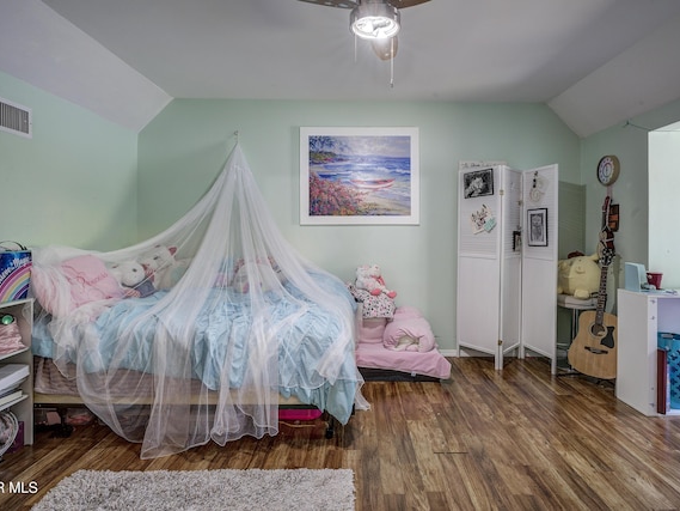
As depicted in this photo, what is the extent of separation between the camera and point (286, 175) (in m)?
4.35

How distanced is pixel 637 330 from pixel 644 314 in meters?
0.15

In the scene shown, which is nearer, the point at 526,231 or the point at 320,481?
the point at 320,481

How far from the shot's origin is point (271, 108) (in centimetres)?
433

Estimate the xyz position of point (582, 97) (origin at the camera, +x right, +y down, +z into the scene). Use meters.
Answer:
(2.36, -1.53, 3.75)

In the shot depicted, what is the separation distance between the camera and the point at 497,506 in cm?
188

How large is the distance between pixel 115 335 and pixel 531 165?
4201mm

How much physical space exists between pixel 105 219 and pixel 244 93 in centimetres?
186

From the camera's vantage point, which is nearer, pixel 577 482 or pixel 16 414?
pixel 577 482

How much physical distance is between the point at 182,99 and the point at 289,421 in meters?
3.56

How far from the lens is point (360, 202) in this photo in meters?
4.31

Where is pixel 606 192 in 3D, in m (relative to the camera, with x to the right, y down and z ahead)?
(2.64, -0.63, 3.80)

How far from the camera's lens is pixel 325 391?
2.49m

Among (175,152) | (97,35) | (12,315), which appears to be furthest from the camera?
(175,152)

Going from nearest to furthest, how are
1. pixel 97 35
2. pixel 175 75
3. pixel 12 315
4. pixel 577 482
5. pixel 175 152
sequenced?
pixel 577 482 → pixel 12 315 → pixel 97 35 → pixel 175 75 → pixel 175 152

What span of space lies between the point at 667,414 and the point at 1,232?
490 cm

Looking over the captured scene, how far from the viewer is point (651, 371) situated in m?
2.79

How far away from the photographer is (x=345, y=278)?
4.36 m

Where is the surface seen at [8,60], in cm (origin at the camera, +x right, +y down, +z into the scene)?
(-223, -132, 277)

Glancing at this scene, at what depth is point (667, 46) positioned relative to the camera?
2686 mm

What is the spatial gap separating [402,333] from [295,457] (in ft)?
5.24

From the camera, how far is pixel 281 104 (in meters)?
4.33

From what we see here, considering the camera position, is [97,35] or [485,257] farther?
[485,257]
